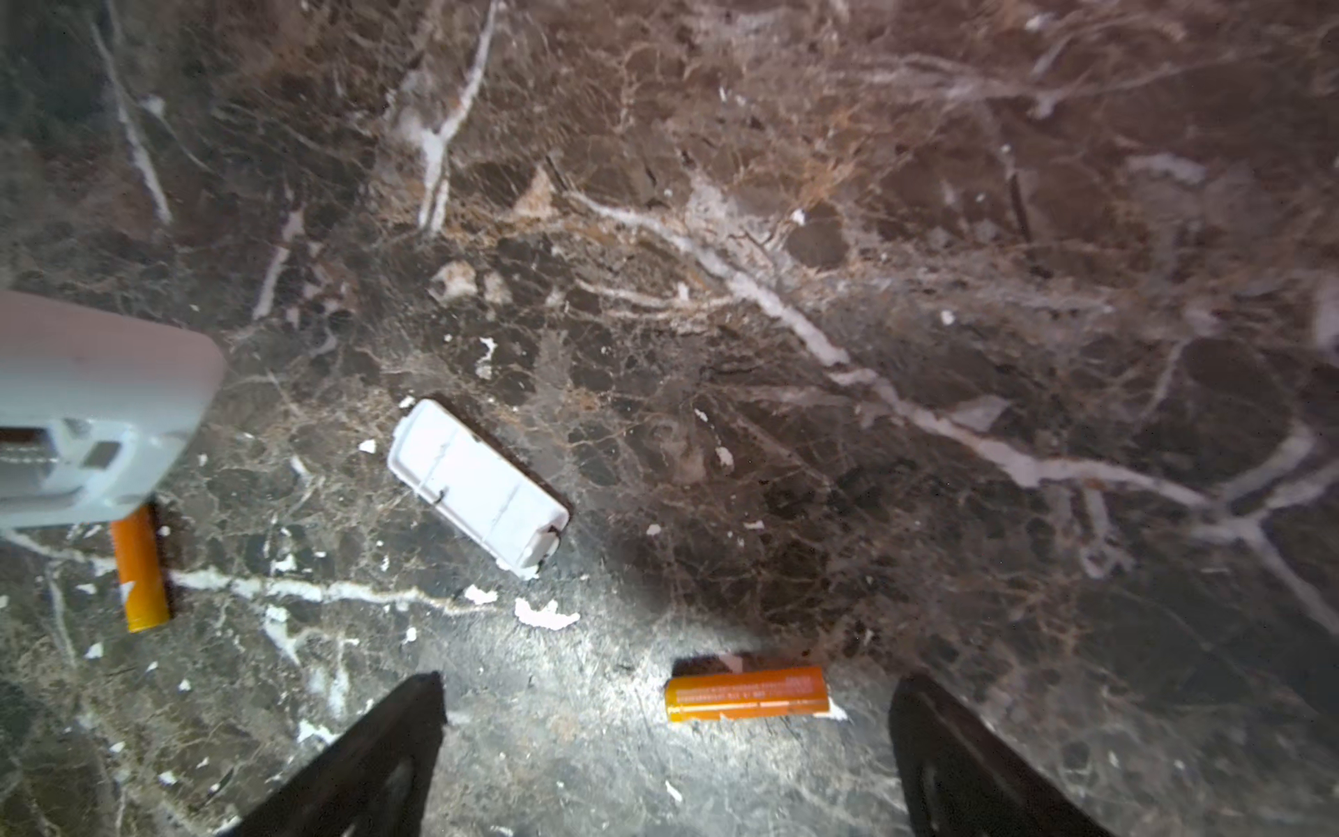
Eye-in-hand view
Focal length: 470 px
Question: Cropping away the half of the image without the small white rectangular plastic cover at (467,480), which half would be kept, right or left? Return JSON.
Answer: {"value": "left"}

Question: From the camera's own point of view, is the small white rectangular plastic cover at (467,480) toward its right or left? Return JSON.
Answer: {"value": "left"}

